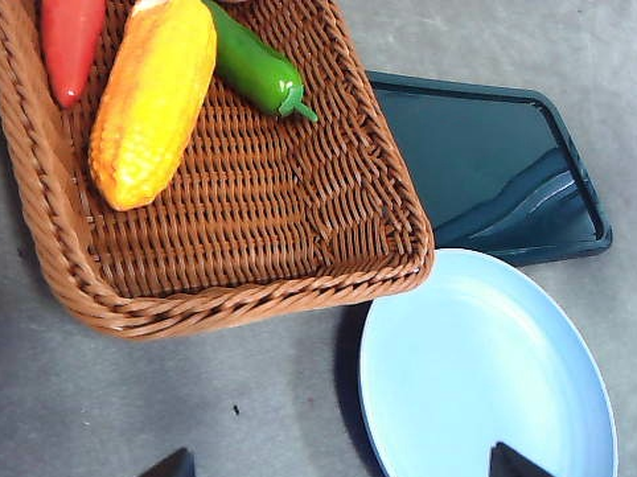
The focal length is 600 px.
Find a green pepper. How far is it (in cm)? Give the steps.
Location: (257, 68)
Endpoints: (236, 90), (270, 46)
Size in pixels = √((270 - 236)² + (90 - 46)²) = 56 px
Real size ≈ 3.2 cm
Distance from the camera = focal length × real size / size in pixels = 600 × 3.2 / 56 = 34.3 cm
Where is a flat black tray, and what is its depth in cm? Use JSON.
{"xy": [493, 159], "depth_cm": 49.9}
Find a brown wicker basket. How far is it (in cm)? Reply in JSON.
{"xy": [257, 225], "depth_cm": 34.6}
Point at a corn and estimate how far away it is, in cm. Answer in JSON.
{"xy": [152, 99], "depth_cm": 28.3}
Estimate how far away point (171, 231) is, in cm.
31.5
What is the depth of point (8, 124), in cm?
24.0
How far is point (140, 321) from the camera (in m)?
0.234
